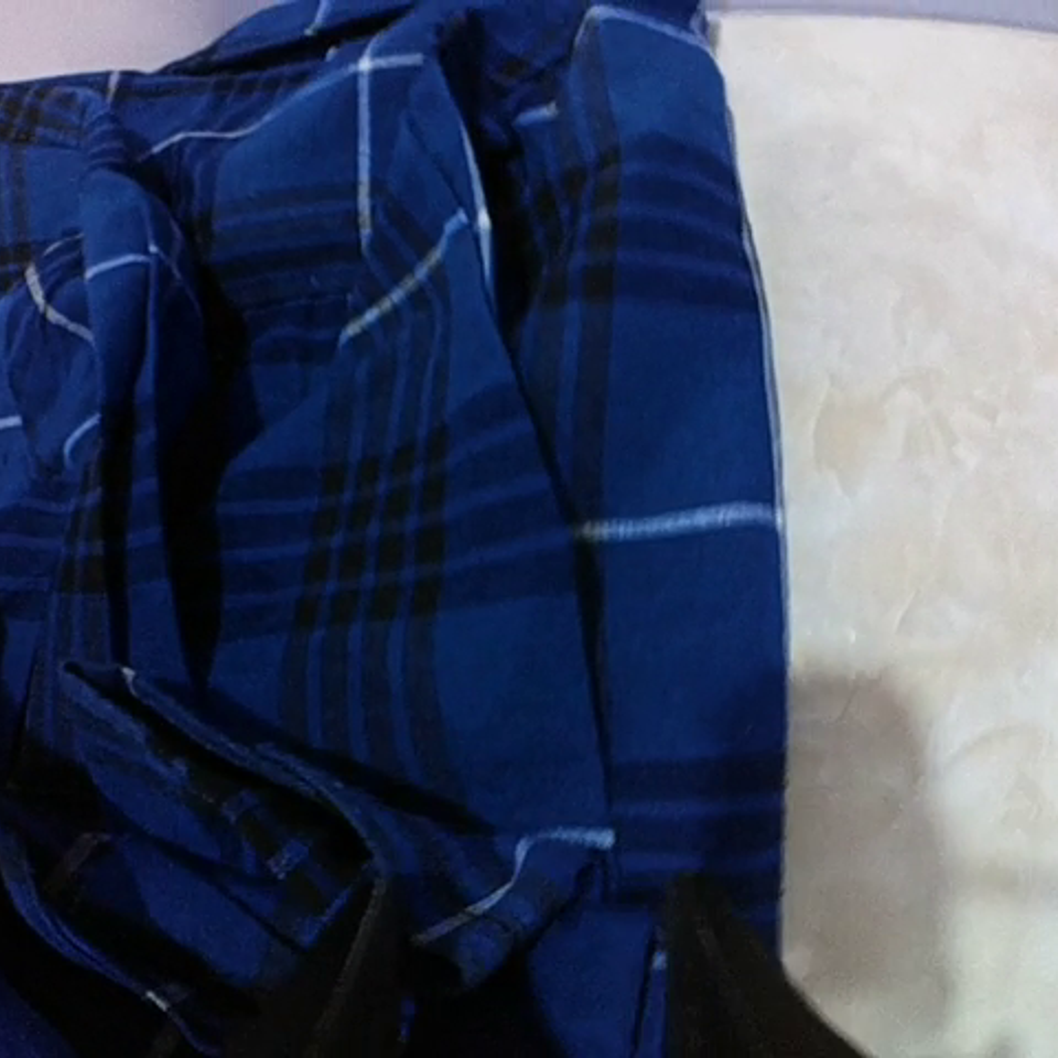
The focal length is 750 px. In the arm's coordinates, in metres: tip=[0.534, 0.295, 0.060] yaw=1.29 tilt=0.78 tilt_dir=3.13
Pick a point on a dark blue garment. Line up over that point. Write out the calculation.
Dark blue garment: pixel (355, 563)
Going straight down, the gripper lands at: (570, 886)
Gap right in the picture ≈ -0.041 m
Gap up in the picture ≈ 0.059 m
Picture right, in the arm's axes = (cos(yaw), sin(yaw)) = (cos(1.29), sin(1.29)) = (0.277, 0.961)
Picture up, in the arm's axes = (-sin(yaw), cos(yaw)) = (-0.961, 0.277)
Move = gap right × picture right + gap up × picture up = -0.041 × (0.277, 0.961) + 0.059 × (-0.961, 0.277) = (-0.068, -0.023) m
Target = tip + move = (0.534, 0.295) + (-0.068, -0.023) = (0.466, 0.272) m
Length of the move = √((-0.068)² + (-0.023)²) = 0.072 m
Lined up already (within 0.02 m)? 0.072 ≥ 0.02, so no
